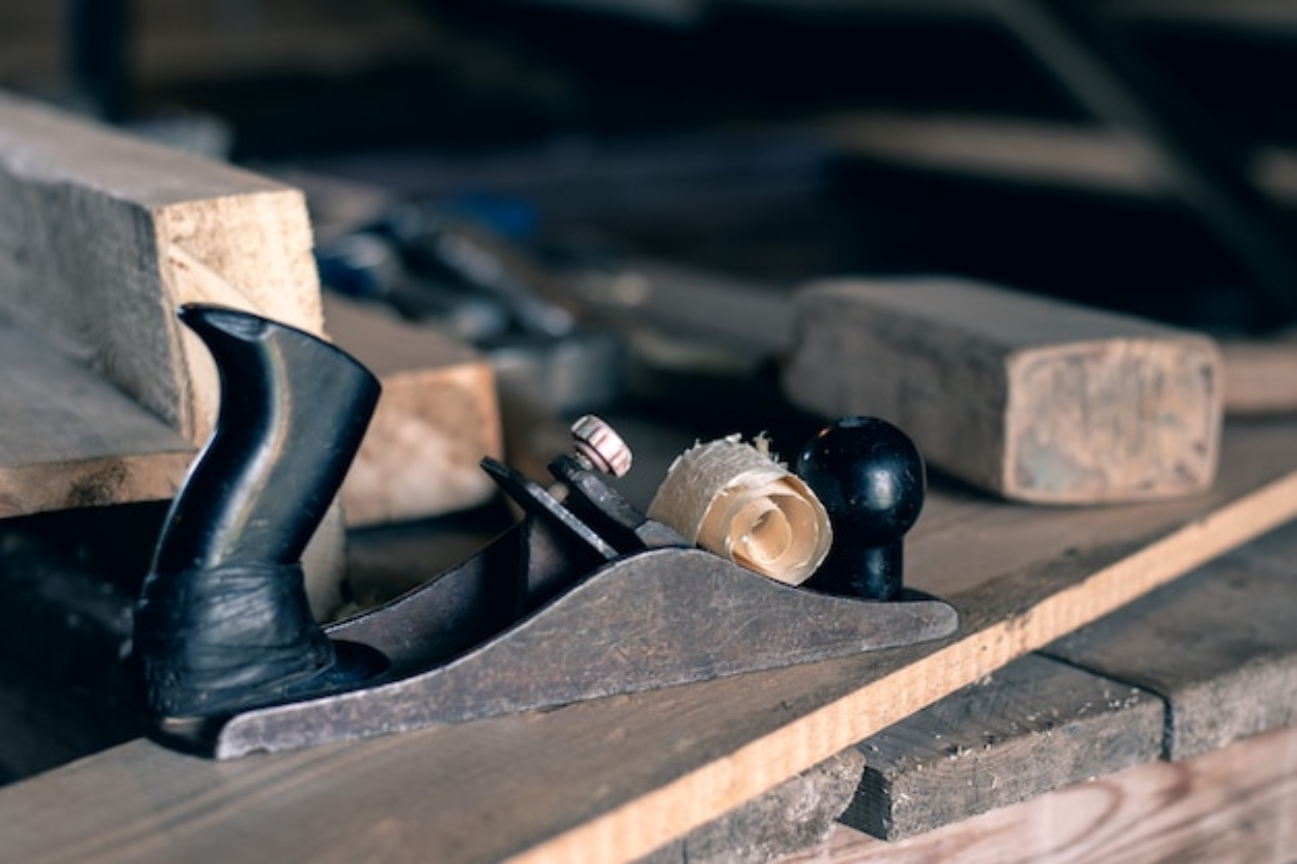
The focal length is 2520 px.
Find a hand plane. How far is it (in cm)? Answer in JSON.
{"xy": [498, 597], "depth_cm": 73.0}
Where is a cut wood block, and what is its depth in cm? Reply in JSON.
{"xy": [1016, 388], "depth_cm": 85.9}
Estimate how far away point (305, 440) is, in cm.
67.9
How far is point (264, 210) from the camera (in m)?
0.777
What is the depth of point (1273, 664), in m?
0.820
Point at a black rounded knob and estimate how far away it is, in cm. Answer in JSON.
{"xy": [865, 502], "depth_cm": 74.1}
